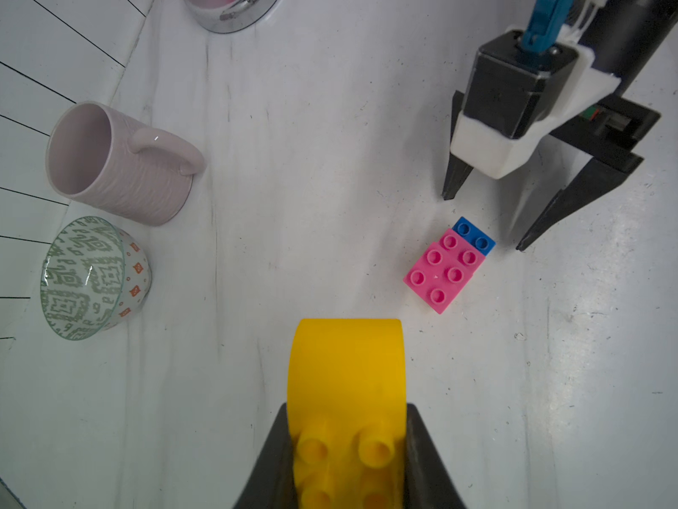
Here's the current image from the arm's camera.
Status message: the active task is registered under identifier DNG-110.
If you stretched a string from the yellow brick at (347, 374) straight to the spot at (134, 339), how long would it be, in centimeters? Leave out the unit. 35.8
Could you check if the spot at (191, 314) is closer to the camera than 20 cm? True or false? false
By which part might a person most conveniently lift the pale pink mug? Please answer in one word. Handle
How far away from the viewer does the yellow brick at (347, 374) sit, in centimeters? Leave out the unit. 7.4
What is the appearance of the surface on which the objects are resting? The objects rest on a pale, whitish surface with faint grey streaks.
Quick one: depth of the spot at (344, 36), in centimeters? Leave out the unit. 30.4
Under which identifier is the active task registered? DNG-110
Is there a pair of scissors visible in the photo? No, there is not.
